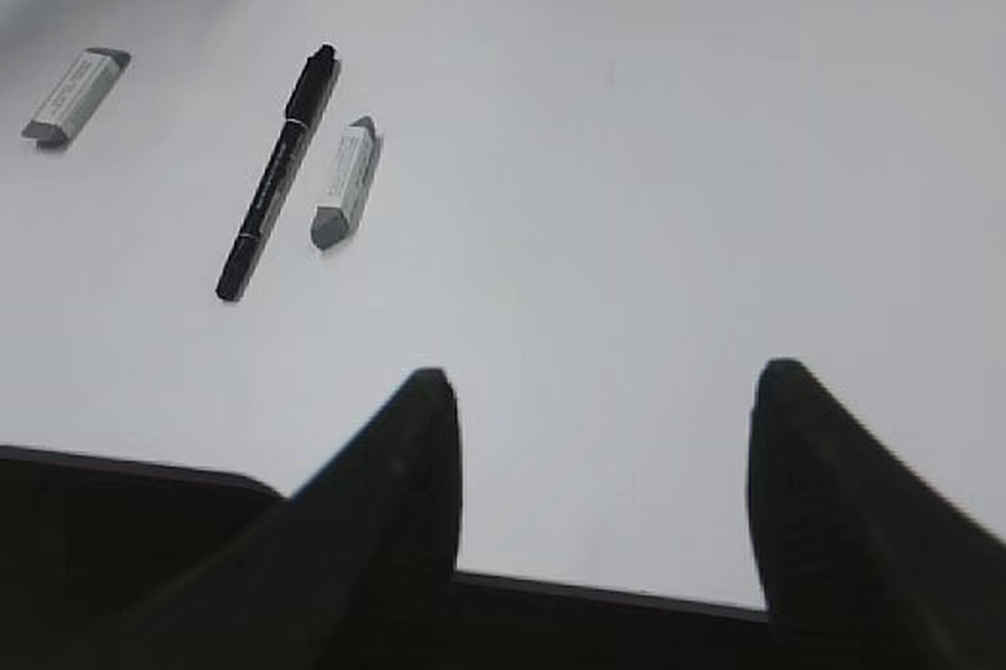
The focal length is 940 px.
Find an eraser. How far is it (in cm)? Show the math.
Pixel: (91, 75)
Edges: (40, 143), (111, 50)
Span in the image = √((111 - 40)² + (143 - 50)²) = 117 px
Physical span ≈ 5.6 cm
Depth = focal length × physical span / span in the image = 940 × 5.6 / 117 = 45.0 cm
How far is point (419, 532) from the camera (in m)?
0.10
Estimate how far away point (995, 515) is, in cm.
33.4
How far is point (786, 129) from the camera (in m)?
0.43
